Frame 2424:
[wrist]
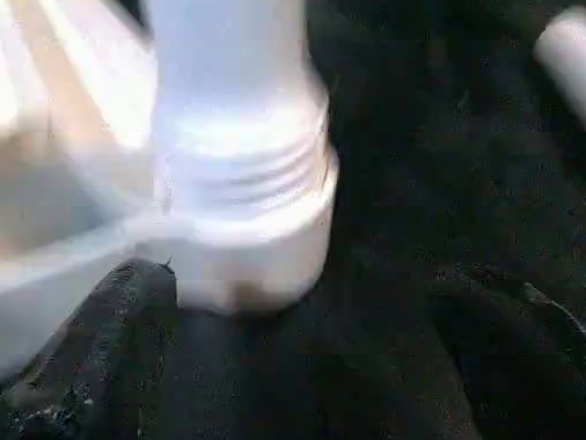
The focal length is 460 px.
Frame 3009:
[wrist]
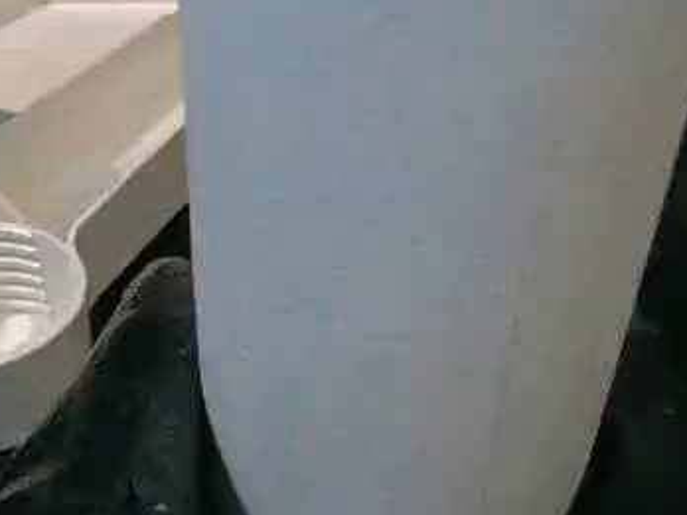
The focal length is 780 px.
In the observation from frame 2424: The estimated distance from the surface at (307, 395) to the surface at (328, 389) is 7 millimetres.
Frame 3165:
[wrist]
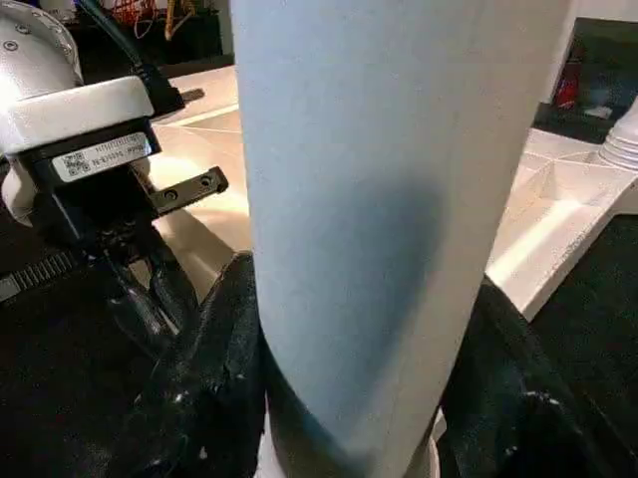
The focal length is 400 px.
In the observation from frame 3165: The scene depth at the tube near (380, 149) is 47 millimetres.
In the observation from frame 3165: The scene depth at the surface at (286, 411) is 74 millimetres.
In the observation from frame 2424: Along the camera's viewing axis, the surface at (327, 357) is 143 millimetres out.
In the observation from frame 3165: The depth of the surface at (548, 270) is 232 millimetres.
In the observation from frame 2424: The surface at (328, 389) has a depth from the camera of 135 millimetres.
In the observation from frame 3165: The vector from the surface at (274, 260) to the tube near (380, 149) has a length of 24 millimetres.
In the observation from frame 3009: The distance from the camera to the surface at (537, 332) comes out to 62 millimetres.
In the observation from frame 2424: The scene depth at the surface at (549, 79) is 267 millimetres.
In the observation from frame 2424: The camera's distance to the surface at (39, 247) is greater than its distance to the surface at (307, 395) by 50 millimetres.
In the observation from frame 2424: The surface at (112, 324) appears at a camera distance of 74 millimetres.
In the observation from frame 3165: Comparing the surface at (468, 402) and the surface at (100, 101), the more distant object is the surface at (100, 101).
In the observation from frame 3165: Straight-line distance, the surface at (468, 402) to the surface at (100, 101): 153 millimetres.
